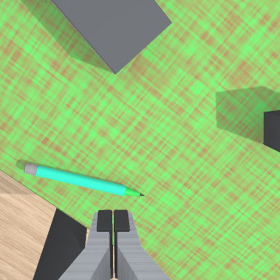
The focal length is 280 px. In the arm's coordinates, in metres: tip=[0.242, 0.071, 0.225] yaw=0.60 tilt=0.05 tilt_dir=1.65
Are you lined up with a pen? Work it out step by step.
Pen: at (79, 180)
Where the gripper would land: (108, 153)
Gap right in the picture ≈ -0.026 m
Gap up in the picture ≈ -0.022 m
Picture right, in the arm's axes = (cos(yaw), sin(yaw)) = (cos(0.60), sin(0.60)) = (0.825, 0.565)
Picture up, in the arm's axes = (-sin(yaw), cos(yaw)) = (-0.565, 0.825)
Move = gap right × picture right + gap up × picture up = -0.026 × (0.825, 0.565) + (-0.022) × (-0.565, 0.825) = (-0.009, -0.033) m
New position = tip + move = (0.242, 0.071) + (-0.009, -0.033) = (0.233, 0.038) m
Distance to move = √((-0.009)² + (-0.033)²) = 0.034 m
Lined up (within 0.02 m)? 0.034 ≥ 0.02, so no
